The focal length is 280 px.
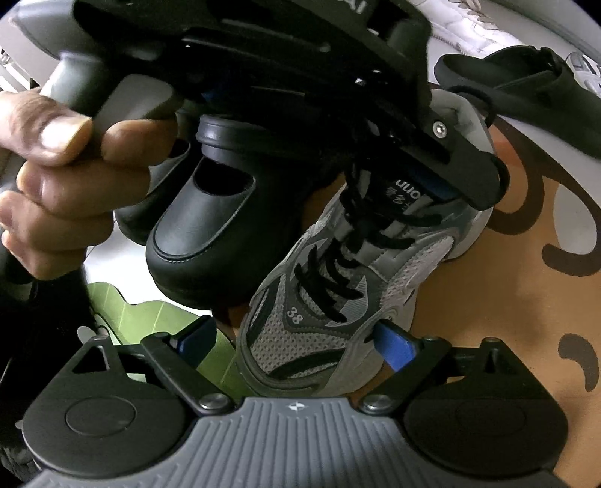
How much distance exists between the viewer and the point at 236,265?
0.21m

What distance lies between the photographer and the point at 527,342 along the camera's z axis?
0.541 feet

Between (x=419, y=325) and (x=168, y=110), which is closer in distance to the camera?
(x=168, y=110)

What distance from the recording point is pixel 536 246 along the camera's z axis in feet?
0.61

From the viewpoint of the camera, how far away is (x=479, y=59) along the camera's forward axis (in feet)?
0.77

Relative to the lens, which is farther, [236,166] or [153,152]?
[236,166]

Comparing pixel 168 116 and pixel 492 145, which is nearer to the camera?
pixel 168 116

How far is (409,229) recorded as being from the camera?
0.12m

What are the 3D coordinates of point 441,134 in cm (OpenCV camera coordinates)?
(3.9, -3.2, 6.3)

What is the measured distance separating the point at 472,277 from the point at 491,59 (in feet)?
0.94

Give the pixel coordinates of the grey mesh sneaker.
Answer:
[349,285]

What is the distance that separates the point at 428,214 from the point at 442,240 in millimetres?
17

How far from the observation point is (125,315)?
0.975ft

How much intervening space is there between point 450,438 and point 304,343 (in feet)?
0.37

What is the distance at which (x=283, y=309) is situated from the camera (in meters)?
0.16

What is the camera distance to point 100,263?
0.35 meters

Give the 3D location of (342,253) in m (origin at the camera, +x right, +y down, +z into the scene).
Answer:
(0.023, -0.001, 0.141)

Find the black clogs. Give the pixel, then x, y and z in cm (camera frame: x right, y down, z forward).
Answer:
(202,240), at (-7.1, -1.1, 20.2)

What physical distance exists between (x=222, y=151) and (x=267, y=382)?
0.536 ft
